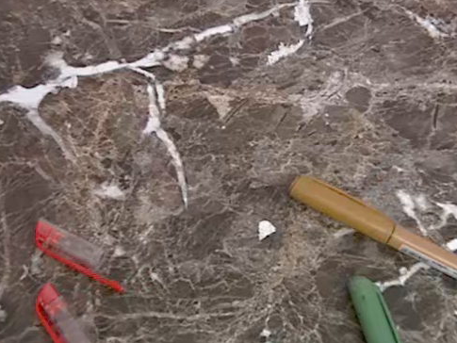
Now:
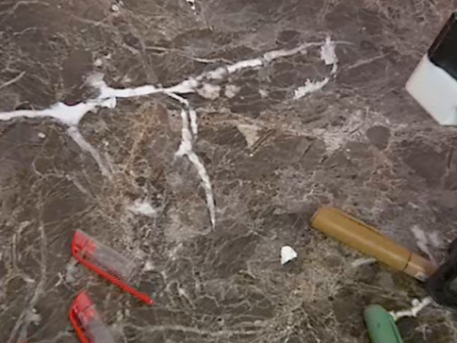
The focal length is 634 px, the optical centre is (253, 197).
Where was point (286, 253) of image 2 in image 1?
[264, 227]
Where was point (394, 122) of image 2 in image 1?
[375, 82]
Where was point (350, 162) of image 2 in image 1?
[328, 128]
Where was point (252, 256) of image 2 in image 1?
[228, 234]
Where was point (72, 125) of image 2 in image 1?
[31, 109]
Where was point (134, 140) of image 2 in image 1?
[98, 120]
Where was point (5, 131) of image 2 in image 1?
out of view
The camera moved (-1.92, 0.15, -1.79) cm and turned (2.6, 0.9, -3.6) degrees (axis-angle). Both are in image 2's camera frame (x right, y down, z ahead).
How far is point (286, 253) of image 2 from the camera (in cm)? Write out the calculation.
Same point in image 1: (264, 227)
Lens distortion: small
Corrected for the turn = (264, 227) rotated by (-2.6, -0.9, 3.6) degrees = (251, 256)
Shift in x = 251 − 286 = -35 px
Pixels from centre = 251 − 253 = -2 px
Depth = (focal length × move right − pixels from centre × move ahead) / shift = (634 × (-1.92) − (-2) × (-1.79)) / (-35) = (-1217.28 − 3.58) / (-35) = -1220.86 / (-35) = 34.9 cm
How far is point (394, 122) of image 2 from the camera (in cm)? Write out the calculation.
Same point in image 1: (375, 82)
Lens distortion: small, but non-square pixels can throw off triangulation
Depth by eye ≈ 41.1 cm
